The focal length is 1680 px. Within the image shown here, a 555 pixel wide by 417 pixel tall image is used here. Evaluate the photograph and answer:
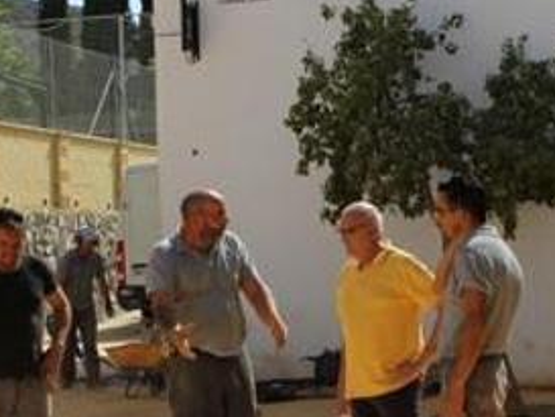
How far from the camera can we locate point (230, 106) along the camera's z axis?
16737 millimetres

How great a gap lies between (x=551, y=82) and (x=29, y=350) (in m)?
8.21

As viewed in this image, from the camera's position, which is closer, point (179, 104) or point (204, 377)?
point (204, 377)

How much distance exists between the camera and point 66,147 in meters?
30.9

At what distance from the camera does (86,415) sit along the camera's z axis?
49.5ft

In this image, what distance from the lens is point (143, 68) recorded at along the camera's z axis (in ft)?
110

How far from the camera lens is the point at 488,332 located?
689 cm

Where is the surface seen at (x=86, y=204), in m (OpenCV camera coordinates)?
(-3.64, -0.08, 31.91)

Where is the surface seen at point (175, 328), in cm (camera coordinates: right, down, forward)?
(-49, 57, 798)

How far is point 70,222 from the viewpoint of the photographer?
3047 centimetres

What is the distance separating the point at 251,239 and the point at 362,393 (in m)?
8.97

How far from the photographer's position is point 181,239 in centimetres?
814

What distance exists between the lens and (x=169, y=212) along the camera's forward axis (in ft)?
56.1

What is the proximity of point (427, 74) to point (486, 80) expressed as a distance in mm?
659

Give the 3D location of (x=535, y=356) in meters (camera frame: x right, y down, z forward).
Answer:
(2.46, 1.42, 16.02)

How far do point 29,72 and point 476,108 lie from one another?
1529 cm

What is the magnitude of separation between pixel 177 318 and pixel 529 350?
8.52 metres

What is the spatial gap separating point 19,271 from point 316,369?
27.1 ft

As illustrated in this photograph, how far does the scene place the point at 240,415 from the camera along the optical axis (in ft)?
26.6
